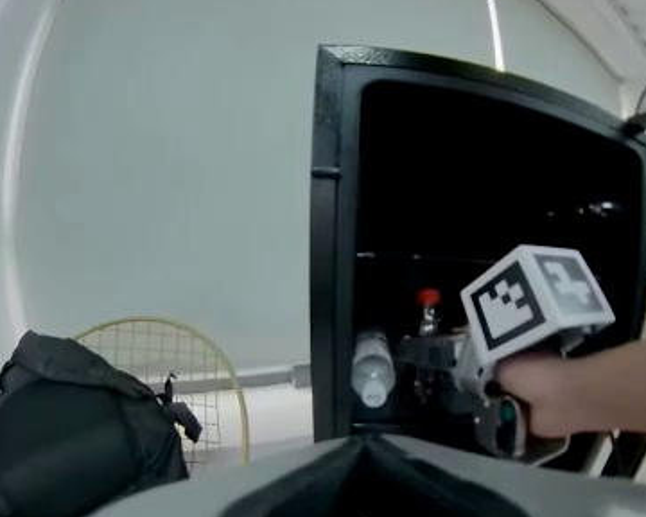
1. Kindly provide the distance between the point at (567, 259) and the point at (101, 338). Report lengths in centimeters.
That's roughly 83.6 cm.
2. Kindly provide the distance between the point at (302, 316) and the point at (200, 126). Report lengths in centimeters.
That's roughly 63.3 cm.
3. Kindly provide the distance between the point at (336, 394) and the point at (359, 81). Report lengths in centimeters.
That's roughly 25.5 cm.
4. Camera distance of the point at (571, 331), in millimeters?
132 mm or so.
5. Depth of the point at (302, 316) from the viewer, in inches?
The point at (302, 316) sits about 32.8 in away.
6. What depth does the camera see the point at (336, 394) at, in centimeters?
About 20.8 cm from the camera.
